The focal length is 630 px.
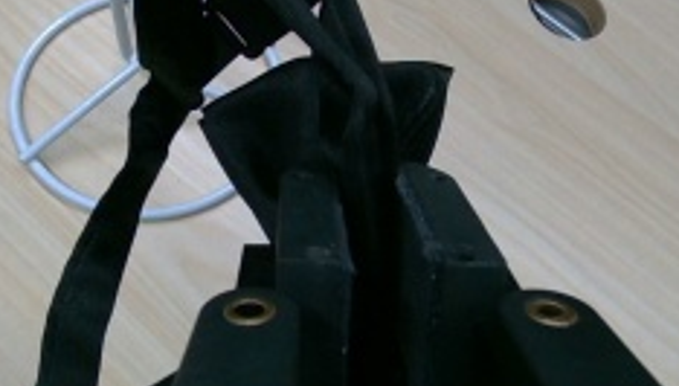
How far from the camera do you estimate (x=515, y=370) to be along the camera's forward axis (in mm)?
68

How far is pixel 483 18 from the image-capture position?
37.7 centimetres

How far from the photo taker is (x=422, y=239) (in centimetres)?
8.2

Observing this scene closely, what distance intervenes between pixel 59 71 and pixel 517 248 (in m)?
0.25

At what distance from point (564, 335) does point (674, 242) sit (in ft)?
0.98

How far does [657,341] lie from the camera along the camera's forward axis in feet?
1.00

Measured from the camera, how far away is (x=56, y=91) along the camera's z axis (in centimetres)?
30.6

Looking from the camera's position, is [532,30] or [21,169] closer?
[21,169]

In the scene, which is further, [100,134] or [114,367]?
[100,134]

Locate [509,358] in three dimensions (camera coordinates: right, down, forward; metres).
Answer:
(0.018, 0.018, 0.070)

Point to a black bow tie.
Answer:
[323,117]

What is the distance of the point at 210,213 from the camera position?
0.29 m

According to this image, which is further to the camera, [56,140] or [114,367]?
[56,140]

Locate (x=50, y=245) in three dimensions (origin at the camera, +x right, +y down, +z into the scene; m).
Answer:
(-0.128, 0.023, 0.273)

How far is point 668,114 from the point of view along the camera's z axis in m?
0.37

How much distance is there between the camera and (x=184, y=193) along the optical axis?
0.29 m

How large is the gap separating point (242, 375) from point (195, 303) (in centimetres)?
22.1

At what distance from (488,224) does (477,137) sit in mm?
50
